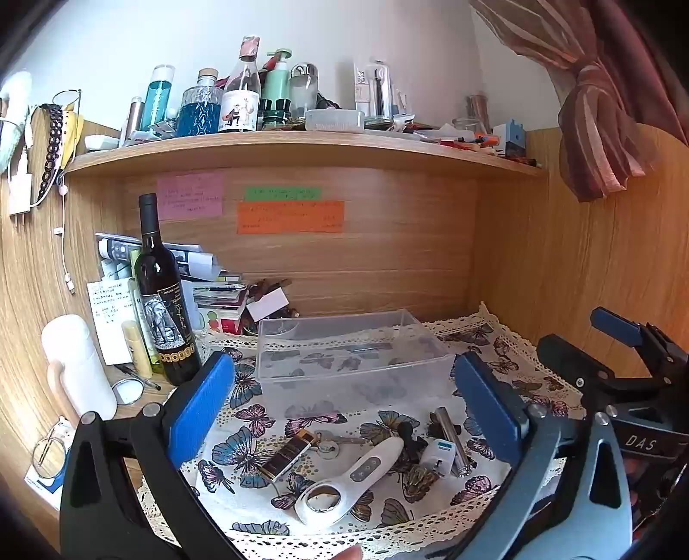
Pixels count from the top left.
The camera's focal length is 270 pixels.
Say whether pixel [441, 395] sits closer to the lens than the brown lighter at [286, 456] does. No.
Identify the one closer to the camera: the butterfly cloth at [240, 435] or the white plug adapter at [439, 456]. The white plug adapter.
Camera distance of the wine bottle at [161, 297]? 29.2 cm.
The brown lighter at [286, 456] to the white plug adapter at [439, 456], how far? 15.9 cm.
Which is farther away in this picture, pixel [357, 210] or pixel [243, 164]? Pixel [357, 210].
